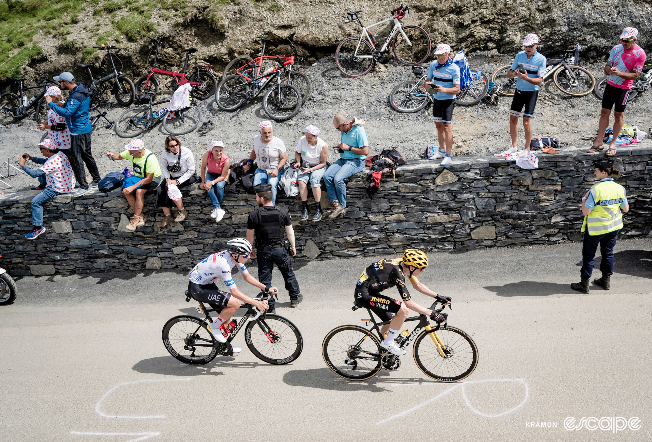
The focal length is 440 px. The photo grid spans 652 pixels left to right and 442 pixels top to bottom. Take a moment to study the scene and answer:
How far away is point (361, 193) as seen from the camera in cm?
821

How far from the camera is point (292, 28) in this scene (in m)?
13.2

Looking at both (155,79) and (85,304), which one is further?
(155,79)

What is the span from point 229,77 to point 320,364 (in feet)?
30.4

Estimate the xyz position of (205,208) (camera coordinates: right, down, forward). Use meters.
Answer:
(-2.28, -0.24, 8.40)

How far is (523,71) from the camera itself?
25.4 ft

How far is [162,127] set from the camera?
12.2 meters

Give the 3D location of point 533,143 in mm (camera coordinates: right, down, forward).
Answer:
(3900, -1456, 8344)

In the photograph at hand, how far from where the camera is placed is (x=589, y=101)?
11.1 m

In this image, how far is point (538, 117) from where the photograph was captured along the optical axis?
10.9 m

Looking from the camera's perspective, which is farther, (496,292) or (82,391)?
(496,292)

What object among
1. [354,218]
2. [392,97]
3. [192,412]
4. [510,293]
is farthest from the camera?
[392,97]

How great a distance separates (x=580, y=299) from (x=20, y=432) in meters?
7.57

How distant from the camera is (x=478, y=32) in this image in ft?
41.5

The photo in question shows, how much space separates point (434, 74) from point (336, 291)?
4.29m

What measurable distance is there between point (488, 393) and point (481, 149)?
255 inches

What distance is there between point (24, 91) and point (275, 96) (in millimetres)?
8428

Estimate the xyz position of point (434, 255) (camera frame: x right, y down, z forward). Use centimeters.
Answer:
(206, 66, 843)

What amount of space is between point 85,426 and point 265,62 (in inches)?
427

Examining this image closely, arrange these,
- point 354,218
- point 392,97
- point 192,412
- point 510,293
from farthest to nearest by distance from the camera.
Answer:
point 392,97 → point 354,218 → point 510,293 → point 192,412

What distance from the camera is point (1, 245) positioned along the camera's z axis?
9094mm

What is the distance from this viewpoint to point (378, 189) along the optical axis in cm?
813

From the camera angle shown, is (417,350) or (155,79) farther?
(155,79)
